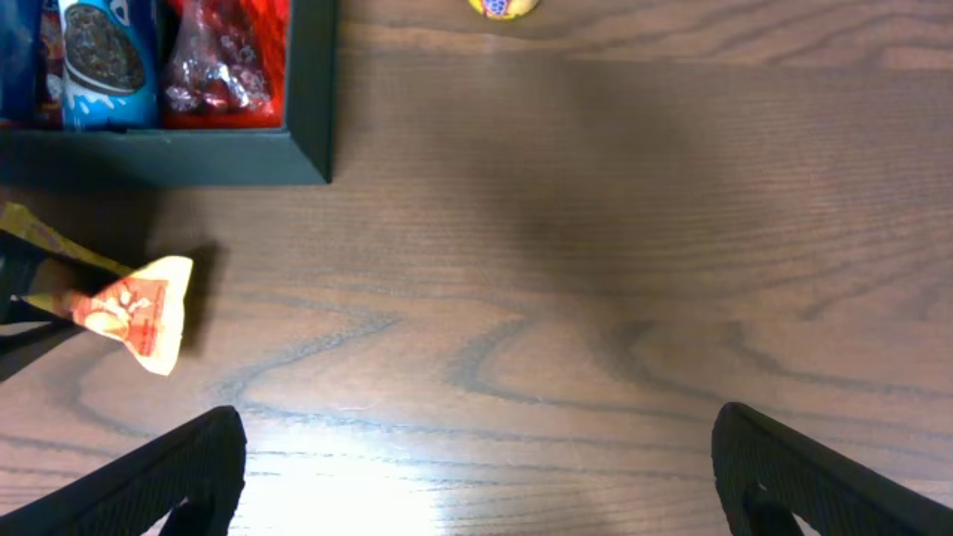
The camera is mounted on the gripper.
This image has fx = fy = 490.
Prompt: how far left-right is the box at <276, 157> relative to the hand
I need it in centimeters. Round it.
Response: Left by 11 cm.

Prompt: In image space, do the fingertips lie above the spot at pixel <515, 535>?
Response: Yes.

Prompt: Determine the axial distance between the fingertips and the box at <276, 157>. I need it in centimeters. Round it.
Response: 19 cm.

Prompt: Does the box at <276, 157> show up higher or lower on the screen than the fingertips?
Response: Higher.

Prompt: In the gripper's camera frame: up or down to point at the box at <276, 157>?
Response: Up.

